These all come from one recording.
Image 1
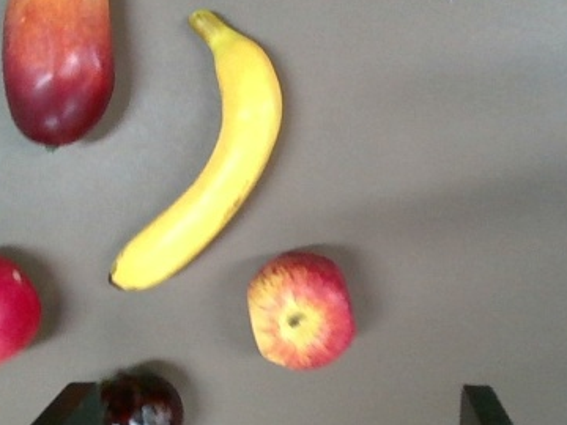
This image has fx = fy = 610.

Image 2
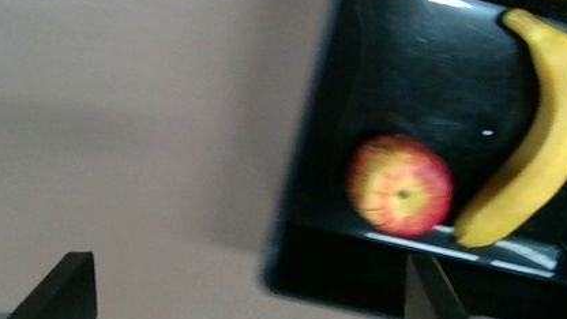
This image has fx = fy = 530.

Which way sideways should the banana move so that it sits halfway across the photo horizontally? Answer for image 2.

left

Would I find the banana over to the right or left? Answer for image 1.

left

